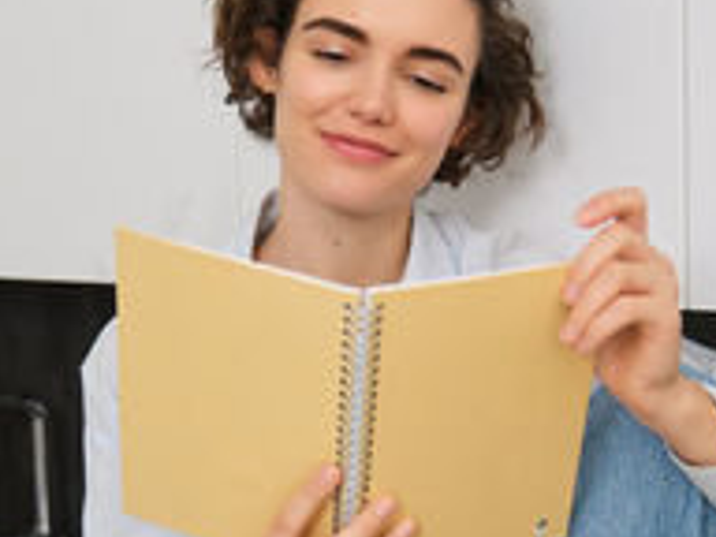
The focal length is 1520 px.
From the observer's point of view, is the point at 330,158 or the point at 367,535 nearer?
the point at 367,535

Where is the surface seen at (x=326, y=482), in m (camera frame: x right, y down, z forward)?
(-0.02, 0.13, 0.91)

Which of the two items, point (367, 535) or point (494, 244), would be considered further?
point (494, 244)

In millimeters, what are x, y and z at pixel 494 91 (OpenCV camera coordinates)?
(109, -141, 1202)

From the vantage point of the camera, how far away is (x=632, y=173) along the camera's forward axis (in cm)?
115

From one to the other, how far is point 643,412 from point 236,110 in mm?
648

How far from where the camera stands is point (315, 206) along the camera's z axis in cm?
125

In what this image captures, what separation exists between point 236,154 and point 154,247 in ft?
1.90

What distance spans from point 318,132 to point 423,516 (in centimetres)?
33

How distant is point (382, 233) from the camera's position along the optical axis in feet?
4.10

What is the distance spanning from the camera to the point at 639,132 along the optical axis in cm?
115

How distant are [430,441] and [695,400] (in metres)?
0.20

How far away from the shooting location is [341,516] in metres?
0.94

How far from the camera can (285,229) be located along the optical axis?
1.29 metres

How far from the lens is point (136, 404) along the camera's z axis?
1.01 metres

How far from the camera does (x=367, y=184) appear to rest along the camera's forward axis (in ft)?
3.78

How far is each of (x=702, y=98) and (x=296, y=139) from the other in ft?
1.02

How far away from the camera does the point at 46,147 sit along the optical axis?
1.80 meters

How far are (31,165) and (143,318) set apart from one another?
2.95 ft

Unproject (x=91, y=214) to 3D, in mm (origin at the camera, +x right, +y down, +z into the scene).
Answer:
(-296, -61, 1737)
